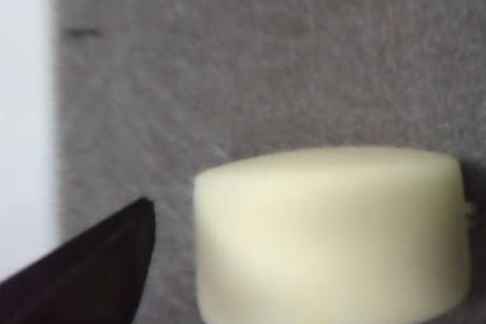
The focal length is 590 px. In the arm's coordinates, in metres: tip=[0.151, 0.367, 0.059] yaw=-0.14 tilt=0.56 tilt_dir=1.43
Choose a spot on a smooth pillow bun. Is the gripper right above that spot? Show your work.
Smooth pillow bun: at (329, 241)
Where the gripper would land: (332, 216)
Offset right in the picture ≈ 0.000 m
Offset up in the picture ≈ -0.004 m
Picture right, in the arm's axes = (cos(yaw), sin(yaw)) = (cos(-0.14), sin(-0.14)) = (0.990, -0.140)
Picture up, in the arm's axes = (-sin(yaw), cos(yaw)) = (0.140, 0.990)
Move = offset right · picture right + offset up · picture up = 0.000 · (0.990, -0.140) + (-0.004) · (0.140, 0.990) = (-0.001, -0.004) m
Goal = tip + move = (0.151, 0.367) + (-0.001, -0.004) = (0.150, 0.363) m
Distance to move = √((-0.001)² + (-0.004)²) = 0.004 m
Lined up (within 0.02 m)? 0.004 < 0.02, so yes
